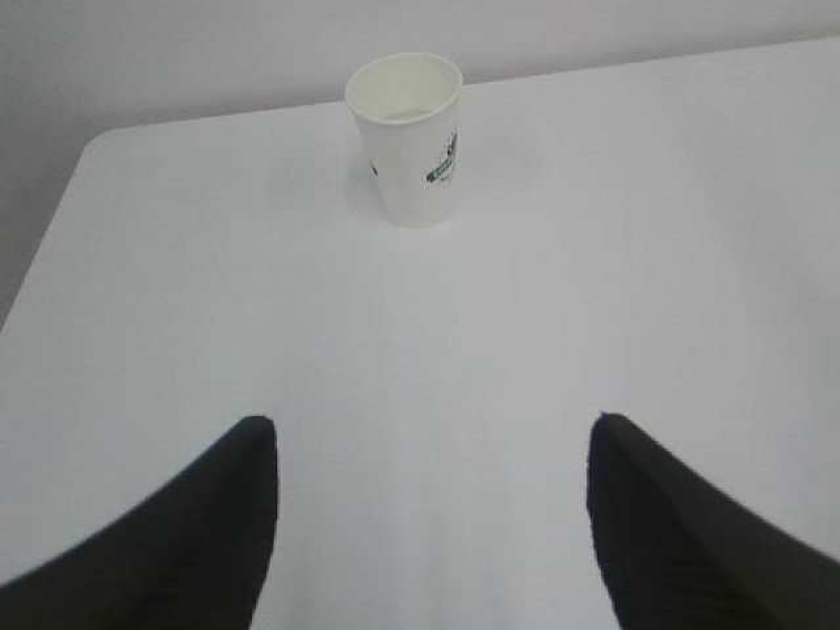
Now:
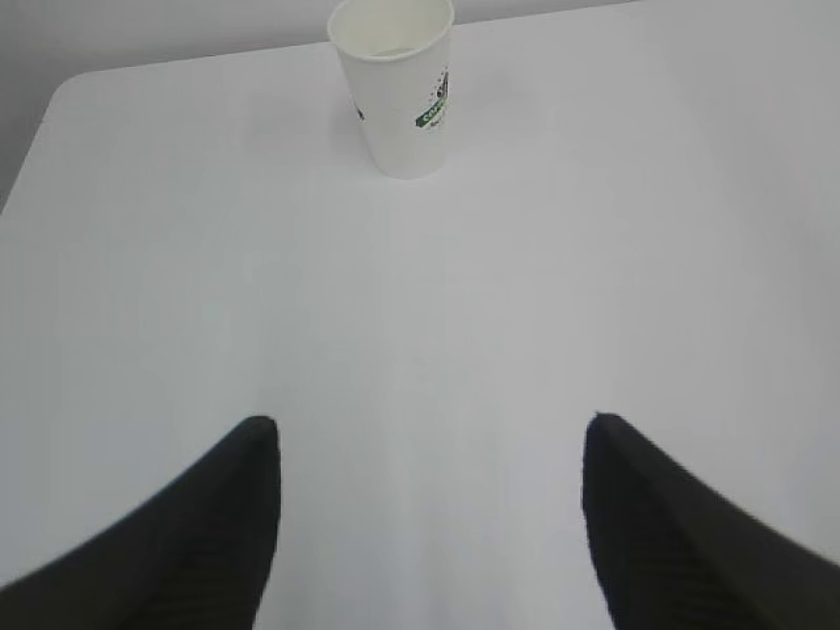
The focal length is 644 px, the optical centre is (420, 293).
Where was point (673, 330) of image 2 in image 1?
[674, 375]
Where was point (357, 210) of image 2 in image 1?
[371, 260]
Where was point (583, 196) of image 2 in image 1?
[585, 246]
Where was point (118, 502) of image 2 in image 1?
hidden
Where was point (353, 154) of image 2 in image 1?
[367, 206]
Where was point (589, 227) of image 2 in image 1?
[592, 276]
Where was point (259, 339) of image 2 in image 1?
[277, 383]
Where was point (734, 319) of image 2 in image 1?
[732, 365]
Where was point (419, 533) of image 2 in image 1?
[430, 573]
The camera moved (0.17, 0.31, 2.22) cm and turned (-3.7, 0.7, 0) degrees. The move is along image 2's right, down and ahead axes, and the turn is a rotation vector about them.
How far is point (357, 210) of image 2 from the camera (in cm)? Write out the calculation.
Match in image 1: (371, 260)
Lens distortion: small
Without the rotation = (371, 260) rotated by (3.7, -0.7, 0) degrees = (363, 218)
Disparity in y = 218 - 210 = 8 px, too small to triangulate
Depth ≈ 48.7 cm
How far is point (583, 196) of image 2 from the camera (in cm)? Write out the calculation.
Match in image 1: (585, 246)
Lens distortion: small
Without the rotation = (585, 246) rotated by (3.7, -0.7, 0) degrees = (578, 204)
Disparity in y = 204 - 196 = 8 px, too small to triangulate
Depth ≈ 47.6 cm
